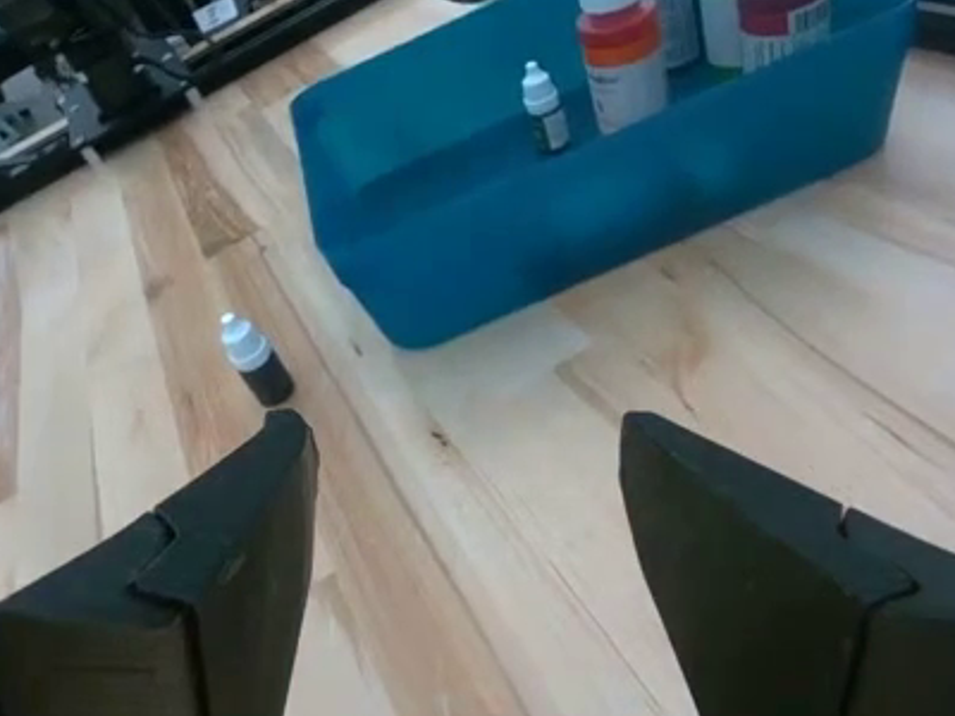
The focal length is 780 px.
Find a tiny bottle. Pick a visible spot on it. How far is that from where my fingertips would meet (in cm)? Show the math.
Where the fingertips would meet: at (470, 439), depth ≈ 10.9 cm
Tiny bottle: at (247, 349), depth ≈ 34.1 cm
Forward = object depth − fingertip depth = 34.1 − 10.9 = 23.2 cm
Right of the fingertips ≈ -7.6 cm
Down from the fingertips ≈ 0.0 cm
Total distance = √(forward² + right² + down²) = √(23.2² + (-7.6)² + 0.0²) = 24.4 cm
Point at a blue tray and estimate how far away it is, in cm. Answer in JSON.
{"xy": [466, 223], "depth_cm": 30.4}
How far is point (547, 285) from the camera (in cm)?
33.6
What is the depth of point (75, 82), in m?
0.739
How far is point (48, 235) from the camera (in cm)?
62.4
